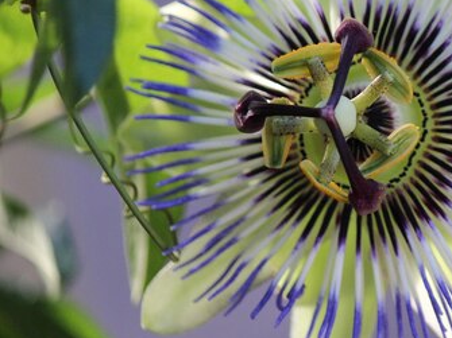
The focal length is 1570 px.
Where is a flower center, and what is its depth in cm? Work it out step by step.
Position in the image: (336, 117)
Edges: (311, 45), (370, 213)
Span in pixels = √((370 − 311)² + (213 − 45)²) = 178 px
Real span ≈ 2.5 cm
Distance from the camera = focal length × real span ÷ span in pixels = 1570 × 2.5 ÷ 178 = 22.1 cm
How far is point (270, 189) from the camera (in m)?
0.231
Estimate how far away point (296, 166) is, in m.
0.235
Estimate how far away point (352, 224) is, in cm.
23.4
